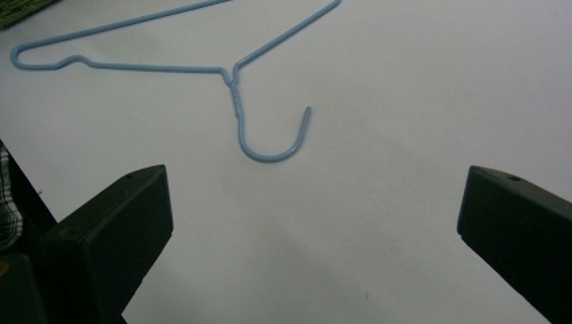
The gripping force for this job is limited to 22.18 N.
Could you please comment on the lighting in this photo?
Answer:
The lighting is rather dim and soft, though the main objects can still be made out.
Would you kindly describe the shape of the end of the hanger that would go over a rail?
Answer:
A curved hook, like a J.
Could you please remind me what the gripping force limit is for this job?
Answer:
22.18 N
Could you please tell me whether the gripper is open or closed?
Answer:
It is open.
Answer this for the image: the hook near (269, 159) closer to the camera than the spot at pixel (336, 72)?
Answer:
yes
